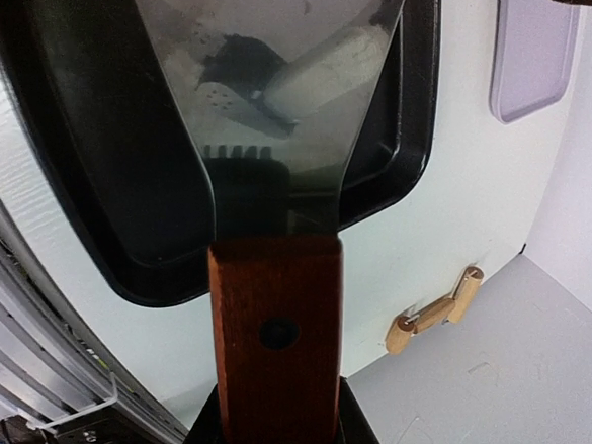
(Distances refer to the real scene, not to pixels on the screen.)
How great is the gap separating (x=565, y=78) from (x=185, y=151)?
50.2 centimetres

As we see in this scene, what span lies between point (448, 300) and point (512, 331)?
20.1 cm

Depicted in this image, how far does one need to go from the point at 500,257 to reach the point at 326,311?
63.8cm

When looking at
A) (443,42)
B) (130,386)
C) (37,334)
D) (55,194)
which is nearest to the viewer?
(55,194)

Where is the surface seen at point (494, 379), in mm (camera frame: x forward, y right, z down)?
(487, 340, 268)

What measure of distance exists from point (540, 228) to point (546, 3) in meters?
0.496

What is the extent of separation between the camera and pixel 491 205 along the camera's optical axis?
1.396 ft

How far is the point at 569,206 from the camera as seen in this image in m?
0.534

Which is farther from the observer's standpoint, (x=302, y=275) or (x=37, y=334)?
(x=37, y=334)

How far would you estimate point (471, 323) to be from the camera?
0.578 meters

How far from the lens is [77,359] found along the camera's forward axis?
206 millimetres

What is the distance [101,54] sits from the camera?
5.14 inches

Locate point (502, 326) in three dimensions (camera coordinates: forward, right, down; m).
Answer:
(0.564, 0.394, 0.197)

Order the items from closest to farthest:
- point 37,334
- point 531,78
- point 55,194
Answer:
point 55,194 < point 37,334 < point 531,78

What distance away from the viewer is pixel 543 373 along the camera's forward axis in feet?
1.558

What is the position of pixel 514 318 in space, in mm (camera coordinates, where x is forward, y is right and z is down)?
(574, 429, 187)

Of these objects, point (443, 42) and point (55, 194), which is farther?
point (443, 42)

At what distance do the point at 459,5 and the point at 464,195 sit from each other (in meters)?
0.215

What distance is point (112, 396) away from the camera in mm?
242

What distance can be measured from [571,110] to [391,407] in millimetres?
578

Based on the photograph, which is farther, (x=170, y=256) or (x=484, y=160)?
(x=484, y=160)

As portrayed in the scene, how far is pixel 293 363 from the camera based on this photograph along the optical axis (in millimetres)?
63

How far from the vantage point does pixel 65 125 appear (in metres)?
0.138
